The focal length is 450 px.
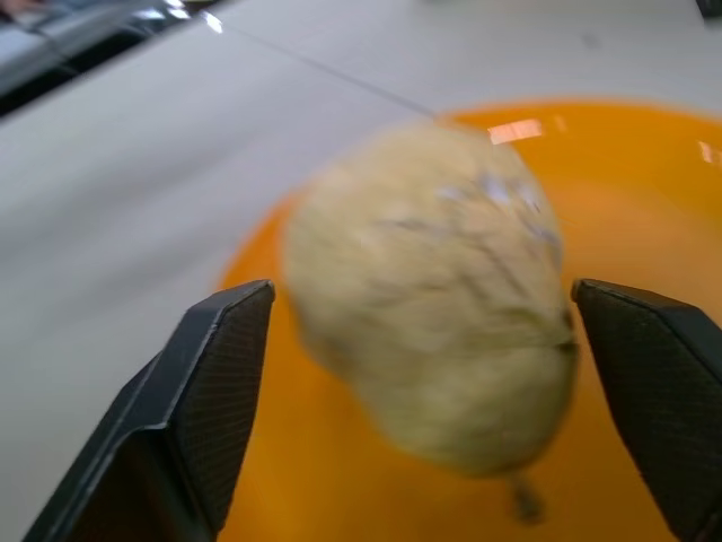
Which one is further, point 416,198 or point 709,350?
point 416,198

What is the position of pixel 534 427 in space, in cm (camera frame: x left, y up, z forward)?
(-3.3, -2.9, 8.2)

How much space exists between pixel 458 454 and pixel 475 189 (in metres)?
0.05

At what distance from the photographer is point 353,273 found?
0.09 meters

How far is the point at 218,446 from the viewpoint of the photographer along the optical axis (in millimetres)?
69

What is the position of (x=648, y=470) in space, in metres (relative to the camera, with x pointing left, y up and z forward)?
(-0.049, -0.033, 0.074)

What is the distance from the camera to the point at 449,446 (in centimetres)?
8.1

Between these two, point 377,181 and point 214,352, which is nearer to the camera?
point 214,352

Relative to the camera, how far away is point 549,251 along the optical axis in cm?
9.3

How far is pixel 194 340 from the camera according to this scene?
69 millimetres

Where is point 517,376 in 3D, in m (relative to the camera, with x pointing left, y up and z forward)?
(-0.029, -0.019, 0.080)

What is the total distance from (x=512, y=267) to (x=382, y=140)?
47 millimetres

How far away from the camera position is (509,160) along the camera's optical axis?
103 mm

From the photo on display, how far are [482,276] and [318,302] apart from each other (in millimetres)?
34

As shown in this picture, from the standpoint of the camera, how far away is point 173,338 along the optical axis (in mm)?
69

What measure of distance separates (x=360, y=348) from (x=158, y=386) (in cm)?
3.9

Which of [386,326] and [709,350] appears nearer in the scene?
[709,350]

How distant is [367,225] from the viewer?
0.09 metres

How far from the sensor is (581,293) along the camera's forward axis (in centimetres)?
9.2

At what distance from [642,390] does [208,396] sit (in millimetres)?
72
